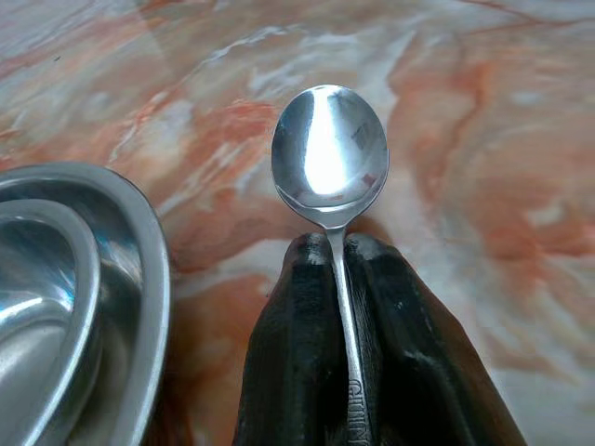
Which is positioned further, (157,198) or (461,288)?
(157,198)

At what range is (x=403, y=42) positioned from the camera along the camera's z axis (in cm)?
23.4

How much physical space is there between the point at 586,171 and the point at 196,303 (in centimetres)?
16.2

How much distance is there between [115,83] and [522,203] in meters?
0.309

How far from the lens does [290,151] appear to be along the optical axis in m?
0.130

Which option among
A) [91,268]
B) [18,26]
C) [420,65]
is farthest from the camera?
[18,26]

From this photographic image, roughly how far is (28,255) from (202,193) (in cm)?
7.8

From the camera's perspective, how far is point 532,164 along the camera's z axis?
0.150 metres

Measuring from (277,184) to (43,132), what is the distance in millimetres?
249

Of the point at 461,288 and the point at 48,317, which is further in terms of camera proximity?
the point at 48,317

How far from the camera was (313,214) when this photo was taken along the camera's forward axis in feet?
0.402

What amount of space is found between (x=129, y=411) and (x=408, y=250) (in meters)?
0.103

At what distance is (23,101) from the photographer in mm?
332

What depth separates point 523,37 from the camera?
0.677 ft

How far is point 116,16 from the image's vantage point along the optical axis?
1.403 feet

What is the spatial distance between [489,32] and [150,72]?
25.1cm

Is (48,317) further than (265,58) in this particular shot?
No

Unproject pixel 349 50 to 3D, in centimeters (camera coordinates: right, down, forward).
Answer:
(3.5, -11.1, 24.4)

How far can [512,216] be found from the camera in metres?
0.138

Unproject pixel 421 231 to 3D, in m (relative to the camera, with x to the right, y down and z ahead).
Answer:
(0.048, 0.006, 0.143)

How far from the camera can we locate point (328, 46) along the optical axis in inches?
9.99

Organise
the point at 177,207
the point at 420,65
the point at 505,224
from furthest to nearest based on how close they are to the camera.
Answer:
the point at 420,65 > the point at 177,207 > the point at 505,224

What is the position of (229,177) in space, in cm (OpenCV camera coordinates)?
(-3.6, -2.1, 19.4)
